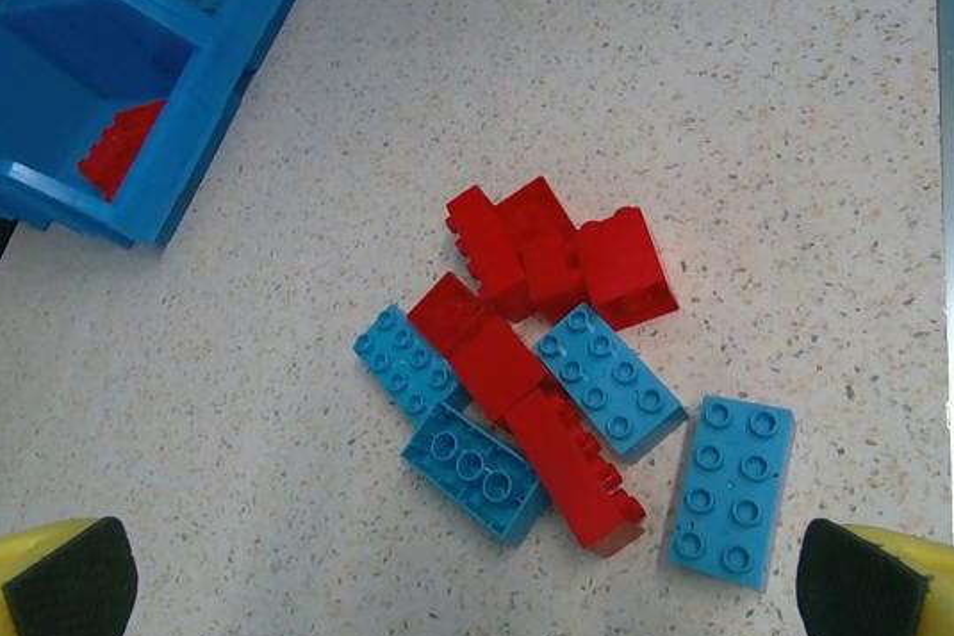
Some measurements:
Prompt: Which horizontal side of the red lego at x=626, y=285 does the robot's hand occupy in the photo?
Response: left

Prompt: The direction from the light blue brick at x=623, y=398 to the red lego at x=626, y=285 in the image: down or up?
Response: up

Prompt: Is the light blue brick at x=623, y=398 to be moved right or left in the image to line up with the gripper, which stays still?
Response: left

